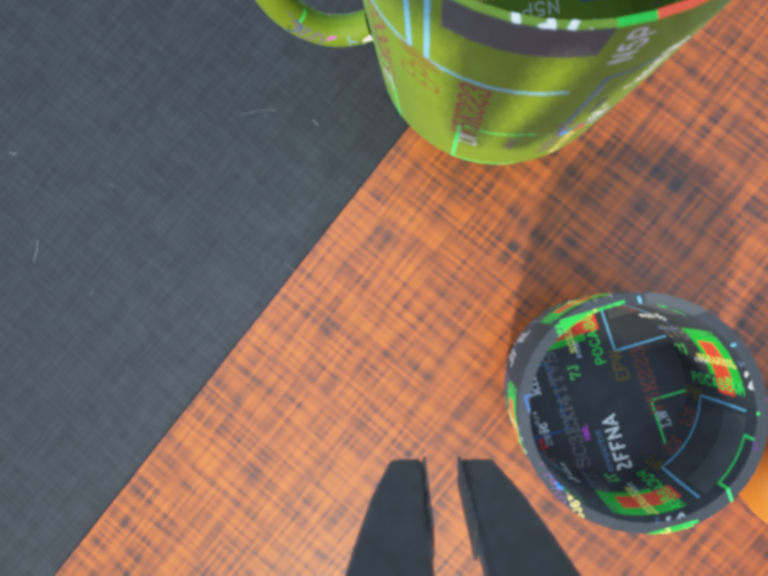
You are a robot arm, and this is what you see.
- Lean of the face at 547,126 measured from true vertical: 1 deg
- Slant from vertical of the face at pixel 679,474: 3 deg
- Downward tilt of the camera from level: 85 deg
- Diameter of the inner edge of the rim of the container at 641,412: 6.5 centimeters
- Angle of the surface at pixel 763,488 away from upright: 24 deg
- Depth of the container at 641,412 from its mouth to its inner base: 3.4 centimeters
